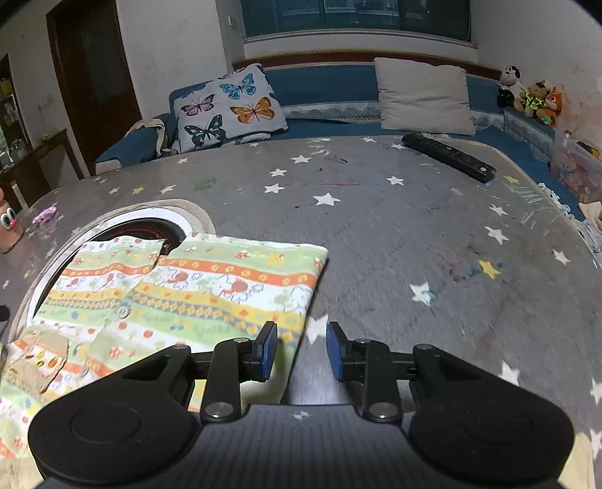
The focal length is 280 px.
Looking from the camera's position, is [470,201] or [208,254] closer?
[208,254]

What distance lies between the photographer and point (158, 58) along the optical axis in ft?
4.66

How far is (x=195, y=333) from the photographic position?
192mm

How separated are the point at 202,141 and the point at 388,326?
146.9 centimetres

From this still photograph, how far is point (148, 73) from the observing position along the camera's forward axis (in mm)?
1496

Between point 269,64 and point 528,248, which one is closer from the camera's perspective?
point 528,248

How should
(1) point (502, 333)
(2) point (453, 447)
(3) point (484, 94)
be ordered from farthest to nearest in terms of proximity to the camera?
1. (3) point (484, 94)
2. (1) point (502, 333)
3. (2) point (453, 447)

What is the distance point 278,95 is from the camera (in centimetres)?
150.0

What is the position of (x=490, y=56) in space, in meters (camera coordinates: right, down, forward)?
(1.545, -1.664, 1.404)

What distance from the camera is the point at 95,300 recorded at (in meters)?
0.23

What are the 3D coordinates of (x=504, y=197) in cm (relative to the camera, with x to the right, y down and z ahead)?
(26.9, -8.3, 29.0)

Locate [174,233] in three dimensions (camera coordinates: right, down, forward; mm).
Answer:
(-147, -32, 302)

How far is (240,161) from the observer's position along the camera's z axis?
1.395 feet

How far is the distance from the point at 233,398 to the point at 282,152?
424mm

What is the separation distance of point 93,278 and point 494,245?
1.437ft

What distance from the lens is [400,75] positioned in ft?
4.17

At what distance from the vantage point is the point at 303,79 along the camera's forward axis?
1.43 meters

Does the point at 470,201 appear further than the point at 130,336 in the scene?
Yes

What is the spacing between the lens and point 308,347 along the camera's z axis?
183 millimetres

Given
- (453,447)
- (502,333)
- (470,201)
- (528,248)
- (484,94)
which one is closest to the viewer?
(453,447)

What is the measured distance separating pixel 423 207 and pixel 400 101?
1.42 metres

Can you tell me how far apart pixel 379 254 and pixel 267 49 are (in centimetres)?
235.1
